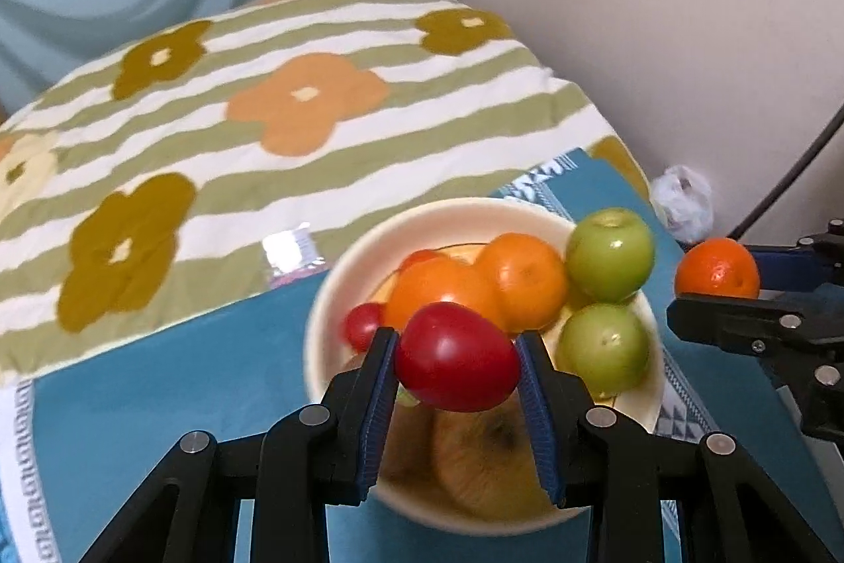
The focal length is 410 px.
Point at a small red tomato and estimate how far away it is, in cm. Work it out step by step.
Position in the image: (364, 324)
Edges: (350, 346), (373, 301)
Apparent span = √((373 − 350)² + (346 − 301)²) = 51 px
Real span ≈ 2.8 cm
Distance = focal length × real span ÷ apparent span = 410 × 2.8 ÷ 51 = 22.5 cm
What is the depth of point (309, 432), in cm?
6.9
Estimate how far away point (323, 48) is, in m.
0.74
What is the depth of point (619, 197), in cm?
32.1
